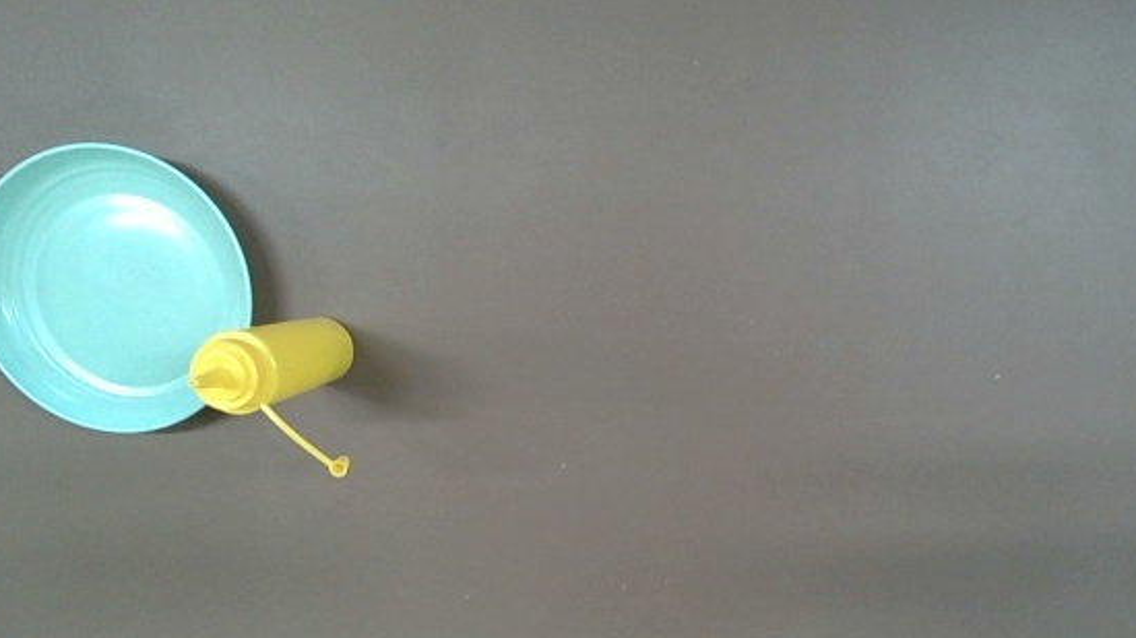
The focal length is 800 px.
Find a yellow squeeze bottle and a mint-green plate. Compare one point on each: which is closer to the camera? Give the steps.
Yellow squeeze bottle: at (244, 370), depth ≈ 43.1 cm
Mint-green plate: at (108, 267), depth ≈ 56.7 cm
Depths: 43.1 < 56.7
Answer: yellow squeeze bottle
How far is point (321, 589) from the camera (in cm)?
61.5
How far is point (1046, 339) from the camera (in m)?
0.571
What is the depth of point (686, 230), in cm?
56.1
